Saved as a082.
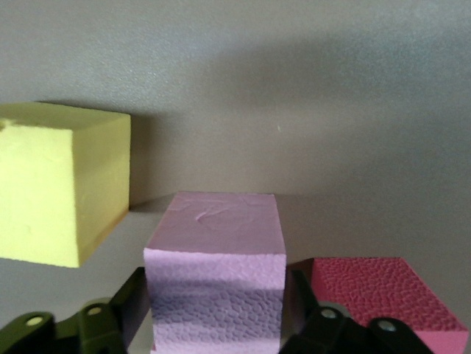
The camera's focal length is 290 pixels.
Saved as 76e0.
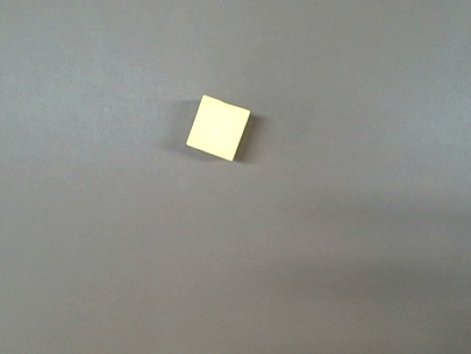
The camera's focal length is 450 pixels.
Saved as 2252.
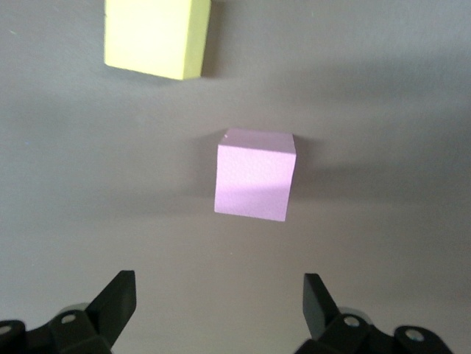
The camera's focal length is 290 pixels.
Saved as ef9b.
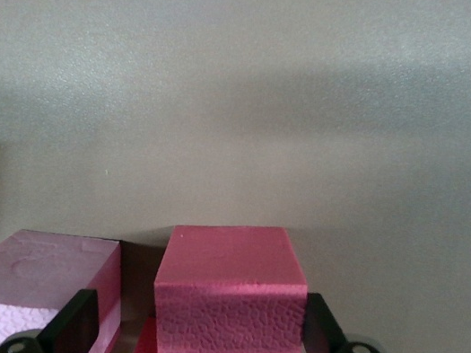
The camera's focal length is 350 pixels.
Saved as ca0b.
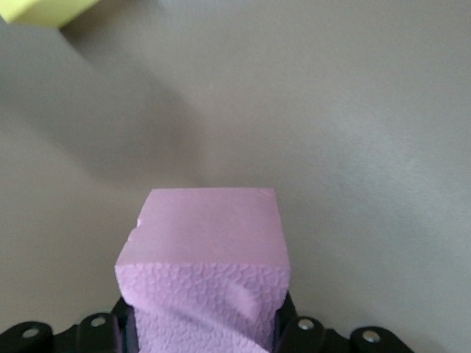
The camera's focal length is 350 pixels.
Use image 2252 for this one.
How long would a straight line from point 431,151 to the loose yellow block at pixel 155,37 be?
about 25.7 centimetres
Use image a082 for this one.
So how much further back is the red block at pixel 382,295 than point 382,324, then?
about 5.5 centimetres
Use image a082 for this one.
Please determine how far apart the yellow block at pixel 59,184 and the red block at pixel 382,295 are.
about 16.9 centimetres
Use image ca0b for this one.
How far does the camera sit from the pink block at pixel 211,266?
about 11.7 centimetres
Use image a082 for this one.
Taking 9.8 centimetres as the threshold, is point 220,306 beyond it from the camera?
yes
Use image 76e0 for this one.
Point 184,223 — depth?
about 61.2 centimetres
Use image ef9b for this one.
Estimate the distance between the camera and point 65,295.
about 14.5 centimetres
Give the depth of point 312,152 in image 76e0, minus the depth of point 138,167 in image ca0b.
34.4 centimetres
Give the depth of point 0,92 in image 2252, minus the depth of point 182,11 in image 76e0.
-30.7 centimetres
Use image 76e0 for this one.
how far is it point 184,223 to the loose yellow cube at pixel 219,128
about 14.8 centimetres
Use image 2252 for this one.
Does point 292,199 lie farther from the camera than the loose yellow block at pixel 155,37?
yes
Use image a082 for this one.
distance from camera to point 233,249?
about 11.9 centimetres
